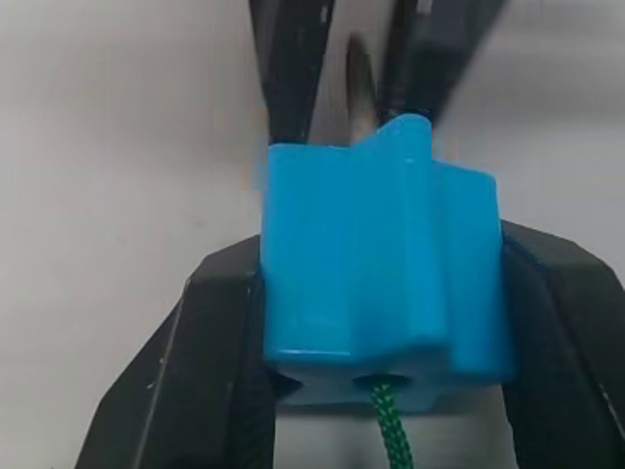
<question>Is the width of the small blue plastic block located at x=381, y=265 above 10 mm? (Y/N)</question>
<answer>Y</answer>
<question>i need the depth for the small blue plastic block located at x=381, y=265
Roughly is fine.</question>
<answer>Around 78 mm</answer>
